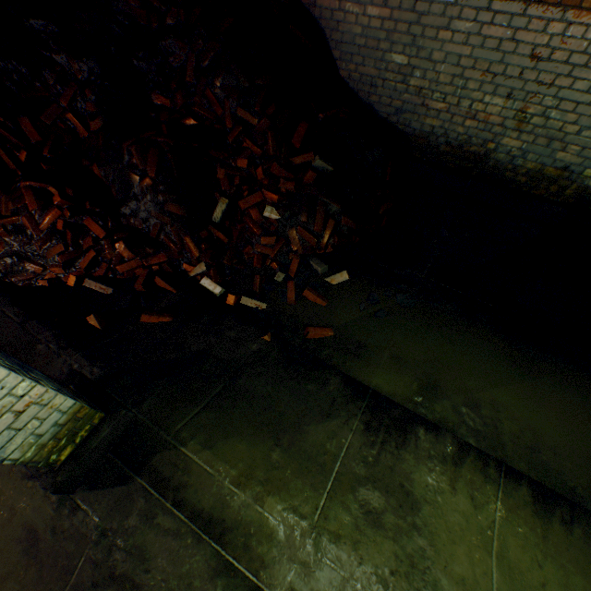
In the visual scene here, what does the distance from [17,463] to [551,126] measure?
546 cm

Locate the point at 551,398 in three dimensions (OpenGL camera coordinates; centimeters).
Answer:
(263, -106, -303)

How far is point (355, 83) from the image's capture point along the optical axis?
3.91 metres

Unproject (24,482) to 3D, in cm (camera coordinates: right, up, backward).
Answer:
(-204, -141, -223)

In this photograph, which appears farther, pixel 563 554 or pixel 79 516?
pixel 563 554

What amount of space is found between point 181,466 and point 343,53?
4847 millimetres

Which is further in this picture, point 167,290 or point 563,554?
point 167,290

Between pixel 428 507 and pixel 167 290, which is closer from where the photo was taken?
pixel 428 507

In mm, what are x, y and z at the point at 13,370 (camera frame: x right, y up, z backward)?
(-1473, -393, -1543)

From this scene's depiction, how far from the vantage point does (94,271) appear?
11.5ft

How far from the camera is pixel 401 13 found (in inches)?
125

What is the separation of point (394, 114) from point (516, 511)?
4458mm

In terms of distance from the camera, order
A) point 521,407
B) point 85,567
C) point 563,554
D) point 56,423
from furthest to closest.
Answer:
1. point 521,407
2. point 563,554
3. point 85,567
4. point 56,423

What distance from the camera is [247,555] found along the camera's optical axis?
6.48 ft

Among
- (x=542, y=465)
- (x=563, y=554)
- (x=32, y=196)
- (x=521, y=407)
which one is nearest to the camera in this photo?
(x=563, y=554)

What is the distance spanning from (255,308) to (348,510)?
7.10ft

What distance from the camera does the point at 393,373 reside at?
10.4 ft

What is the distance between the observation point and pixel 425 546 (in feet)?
7.06

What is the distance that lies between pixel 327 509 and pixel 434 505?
0.90 meters

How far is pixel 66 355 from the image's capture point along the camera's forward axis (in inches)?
109

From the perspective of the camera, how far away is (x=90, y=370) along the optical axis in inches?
105

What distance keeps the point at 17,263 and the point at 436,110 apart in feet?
17.2

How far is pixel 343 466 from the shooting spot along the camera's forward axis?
248 centimetres
